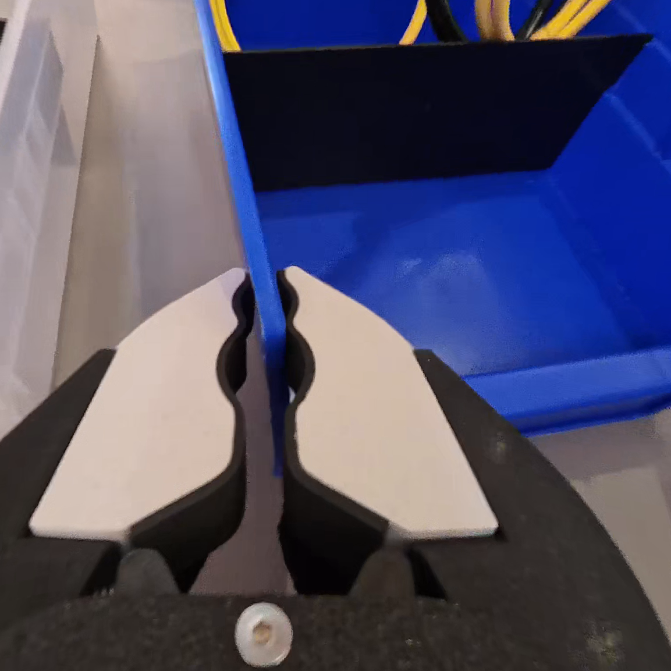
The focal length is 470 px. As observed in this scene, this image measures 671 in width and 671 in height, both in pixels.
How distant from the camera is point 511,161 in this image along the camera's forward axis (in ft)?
0.899

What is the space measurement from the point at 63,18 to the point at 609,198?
0.893ft

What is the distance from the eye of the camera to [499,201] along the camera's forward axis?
27.2cm

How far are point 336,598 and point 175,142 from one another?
0.839ft

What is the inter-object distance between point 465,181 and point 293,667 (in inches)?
10.47

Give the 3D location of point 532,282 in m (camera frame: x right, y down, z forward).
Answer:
(0.095, -0.028, 0.249)

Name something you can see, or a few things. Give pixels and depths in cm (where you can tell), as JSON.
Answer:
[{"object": "open blue plastic bin", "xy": [559, 294], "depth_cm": 24.8}, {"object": "black divider panel", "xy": [408, 107], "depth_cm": 21.8}, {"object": "clear plastic storage bin", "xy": [3, 173]}]

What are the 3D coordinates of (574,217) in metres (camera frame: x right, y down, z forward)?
(0.128, -0.066, 0.276)

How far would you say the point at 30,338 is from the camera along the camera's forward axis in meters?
0.142

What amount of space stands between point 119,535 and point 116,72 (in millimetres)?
301

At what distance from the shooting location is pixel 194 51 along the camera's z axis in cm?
29.1

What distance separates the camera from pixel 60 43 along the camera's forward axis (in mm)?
175

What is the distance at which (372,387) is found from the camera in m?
0.088

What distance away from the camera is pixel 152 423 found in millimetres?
76

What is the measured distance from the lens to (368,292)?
0.740 feet
